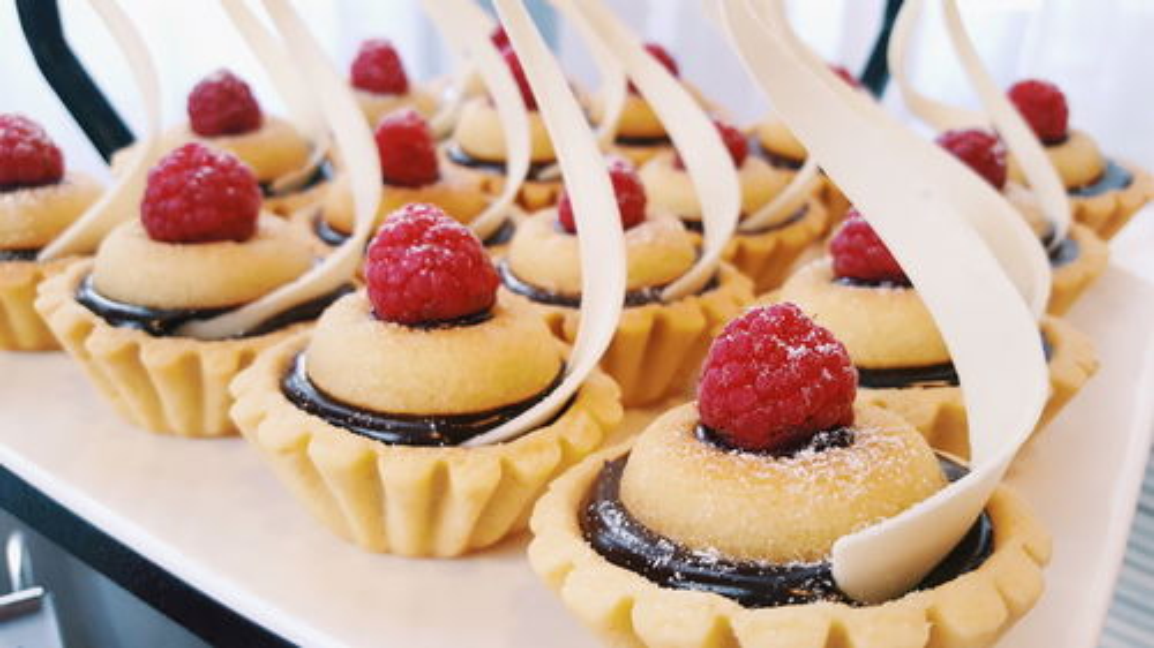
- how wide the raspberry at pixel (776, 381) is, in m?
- about 0.019 meters
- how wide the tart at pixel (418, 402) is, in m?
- about 0.051 meters
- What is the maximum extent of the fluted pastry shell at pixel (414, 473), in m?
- about 0.049 meters
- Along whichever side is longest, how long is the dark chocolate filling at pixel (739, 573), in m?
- about 0.047 meters
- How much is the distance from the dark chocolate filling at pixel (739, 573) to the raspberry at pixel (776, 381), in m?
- about 0.024 meters
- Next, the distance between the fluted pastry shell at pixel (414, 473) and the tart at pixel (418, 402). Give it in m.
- about 0.014 meters
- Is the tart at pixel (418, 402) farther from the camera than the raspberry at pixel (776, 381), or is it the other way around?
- the tart
